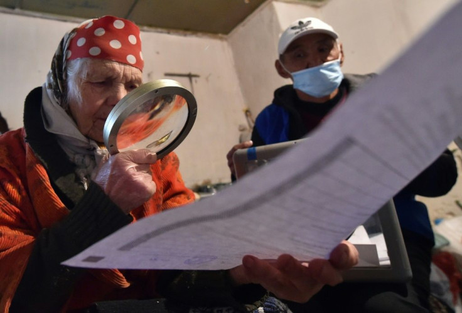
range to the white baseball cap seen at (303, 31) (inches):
56
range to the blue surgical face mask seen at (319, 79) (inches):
55
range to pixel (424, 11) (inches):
70
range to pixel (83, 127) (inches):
38
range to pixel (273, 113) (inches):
58
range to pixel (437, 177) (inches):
48
